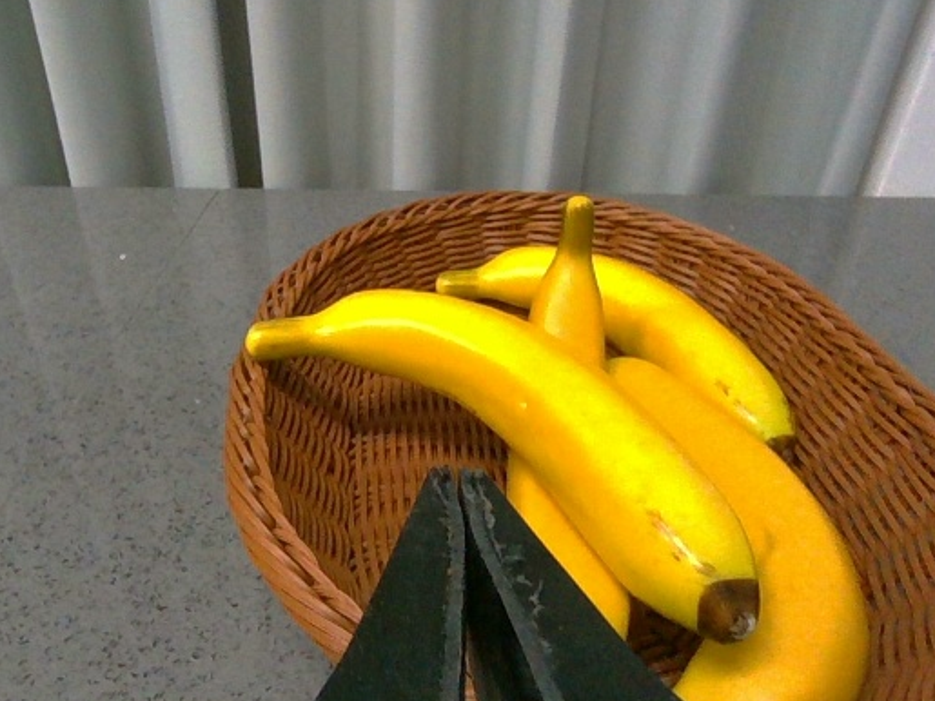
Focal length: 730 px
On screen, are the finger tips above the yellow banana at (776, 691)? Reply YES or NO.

YES

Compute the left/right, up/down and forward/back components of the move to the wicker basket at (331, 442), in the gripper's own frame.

left: 26 millimetres, down: 132 millimetres, forward: 170 millimetres

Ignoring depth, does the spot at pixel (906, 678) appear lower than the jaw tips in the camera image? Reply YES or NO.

YES

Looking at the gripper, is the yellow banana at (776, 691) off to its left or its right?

right

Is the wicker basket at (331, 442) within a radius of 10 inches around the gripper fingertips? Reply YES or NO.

YES

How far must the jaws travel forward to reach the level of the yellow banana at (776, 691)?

about 35 millimetres

